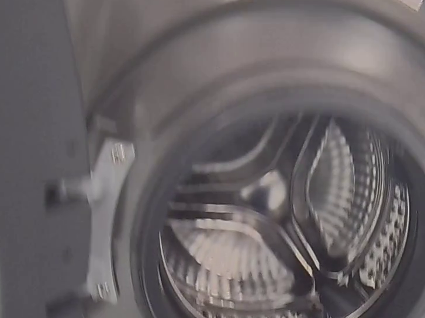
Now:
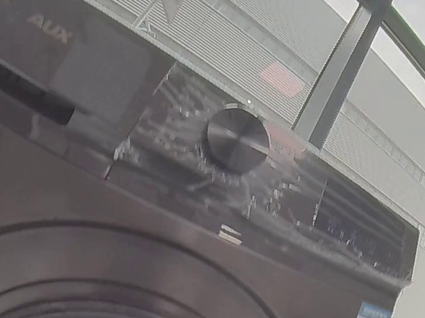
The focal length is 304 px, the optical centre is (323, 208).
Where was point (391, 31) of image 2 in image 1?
out of view
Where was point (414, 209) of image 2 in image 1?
out of view
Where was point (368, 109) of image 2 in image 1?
out of view
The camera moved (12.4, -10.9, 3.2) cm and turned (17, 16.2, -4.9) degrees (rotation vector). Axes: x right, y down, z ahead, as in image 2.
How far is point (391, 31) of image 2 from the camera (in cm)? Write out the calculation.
Same point in image 1: out of view, so can't triangulate
Estimated depth ~ 136.4 cm
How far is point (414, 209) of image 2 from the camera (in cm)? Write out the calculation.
Same point in image 1: out of view, so can't triangulate
Estimated depth ~ 165.3 cm
